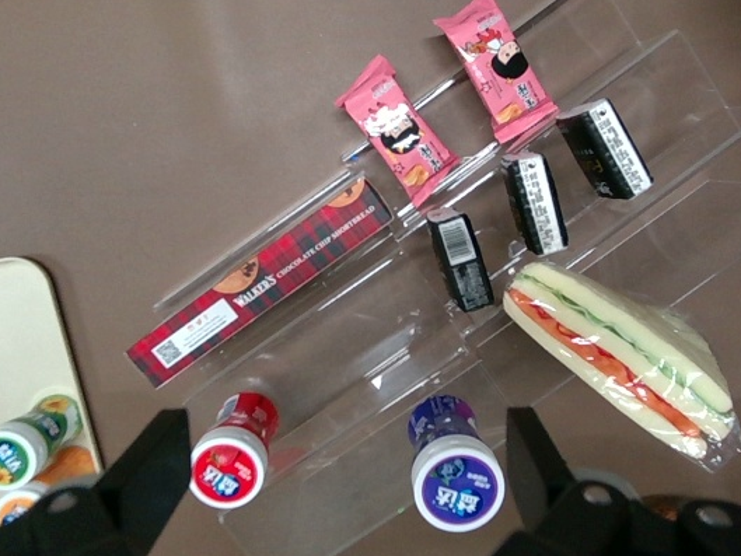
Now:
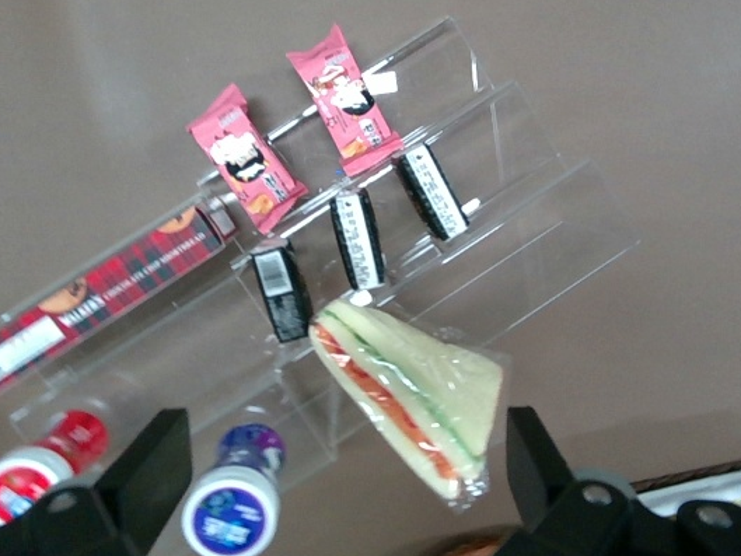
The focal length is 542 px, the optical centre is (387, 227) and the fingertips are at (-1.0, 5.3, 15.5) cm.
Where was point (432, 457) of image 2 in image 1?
[668, 415]
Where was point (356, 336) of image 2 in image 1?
[563, 298]
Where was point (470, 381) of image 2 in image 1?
[686, 339]
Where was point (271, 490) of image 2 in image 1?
[494, 457]
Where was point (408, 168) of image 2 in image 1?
[591, 125]
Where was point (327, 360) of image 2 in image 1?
[527, 325]
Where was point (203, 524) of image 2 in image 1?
[436, 494]
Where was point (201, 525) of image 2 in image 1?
[433, 495]
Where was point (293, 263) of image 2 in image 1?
[472, 231]
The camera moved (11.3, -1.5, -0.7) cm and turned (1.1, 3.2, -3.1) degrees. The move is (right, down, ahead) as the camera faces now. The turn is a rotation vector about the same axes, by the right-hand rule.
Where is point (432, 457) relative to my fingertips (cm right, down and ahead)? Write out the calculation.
Match in image 1: (668, 415)
Lens distortion: small
Without the rotation = (668, 415) rotated by (-1.1, -3.2, 3.1) degrees = (622, 435)
Disparity in x = 622 - 432 = 190 px
Pixels from centre = 622 - 387 = 235 px
Depth = (focal length * move right - pixels from centre * move ahead) / disparity = (542 * 11.3 - 235 * (-0.7)) / 190 = (6124.6 - (-164.5)) / 190 = 6289.1 / 190 = 33.1 cm
Right of the camera = (x - centre x) * depth / focal length = (432 - 387) * 33.1 / 542 = 2.7 cm
Down from the camera = (y - centre y) * depth / focal length = (457 - 227) * 33.1 / 542 = 14.0 cm
Offset = (right, down, depth) - fingertips = (2.7, 14.0, 33.1) - (-1.0, 5.3, 15.5) = (3.7, 8.7, 17.6) cm
Between the fingers? no
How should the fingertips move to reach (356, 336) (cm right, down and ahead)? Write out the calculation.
Match in image 1: (563, 298)
Lens distortion: small
Without the rotation = (563, 298) rotated by (-1.1, -3.2, 3.1) degrees = (526, 316)
Disparity in x = 526 - 356 = 170 px
Pixels from centre = 526 - 387 = 139 px
Depth = (focal length * move right - pixels from centre * move ahead) / disparity = (542 * 11.3 - 139 * (-0.7)) / 170 = (6124.6 - (-97.3)) / 170 = 6221.9 / 170 = 36.6 cm
Right of the camera = (x - centre x) * depth / focal length = (356 - 387) * 36.6 / 542 = -2.1 cm
Down from the camera = (y - centre y) * depth / focal length = (336 - 227) * 36.6 / 542 = 7.4 cm
Offset = (right, down, depth) - fingertips = (-2.1, 7.4, 36.6) - (-1.0, 5.3, 15.5) = (-1.1, 2.1, 21.1) cm
Between the fingers? no
